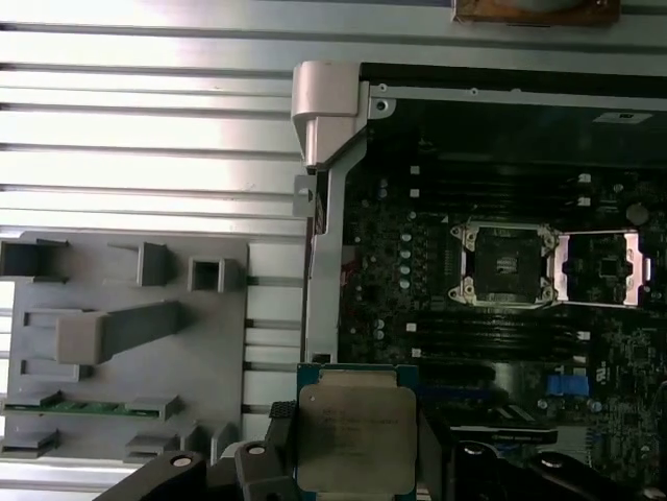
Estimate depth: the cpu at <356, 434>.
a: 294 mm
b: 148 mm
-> b
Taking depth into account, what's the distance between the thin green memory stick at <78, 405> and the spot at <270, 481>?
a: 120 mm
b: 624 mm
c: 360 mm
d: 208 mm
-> c
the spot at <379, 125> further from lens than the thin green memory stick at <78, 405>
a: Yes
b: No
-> b
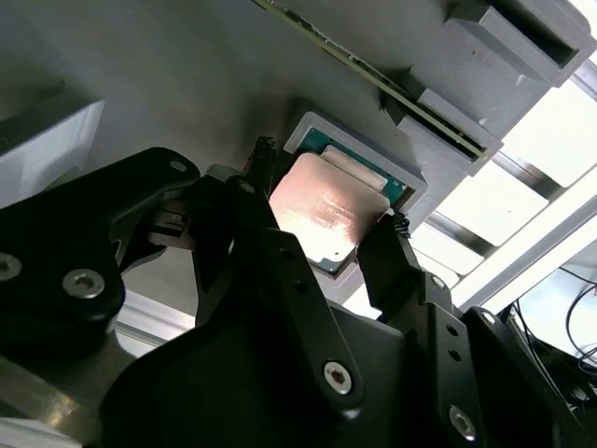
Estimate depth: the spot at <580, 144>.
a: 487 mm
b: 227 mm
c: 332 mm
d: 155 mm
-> d
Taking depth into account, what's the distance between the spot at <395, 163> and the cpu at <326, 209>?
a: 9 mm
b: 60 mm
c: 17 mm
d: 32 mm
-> d
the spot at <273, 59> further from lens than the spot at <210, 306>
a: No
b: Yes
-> b
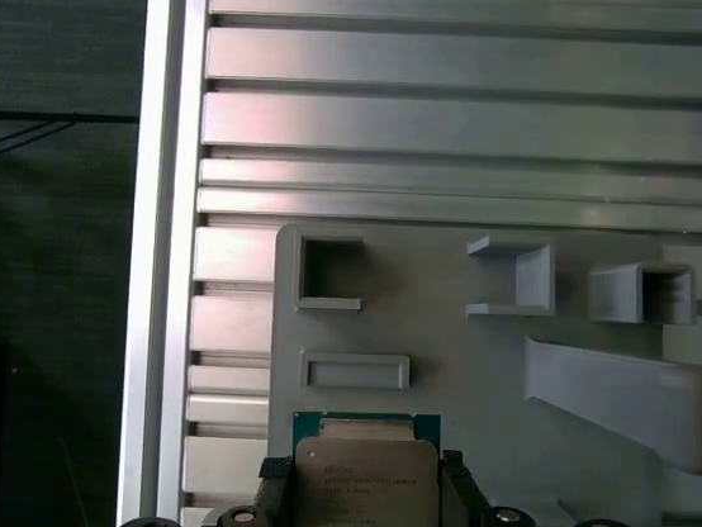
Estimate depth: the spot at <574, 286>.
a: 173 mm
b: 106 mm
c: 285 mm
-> c
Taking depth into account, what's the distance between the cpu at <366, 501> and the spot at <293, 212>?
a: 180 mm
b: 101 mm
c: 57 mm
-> a
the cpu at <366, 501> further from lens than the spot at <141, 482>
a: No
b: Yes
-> a
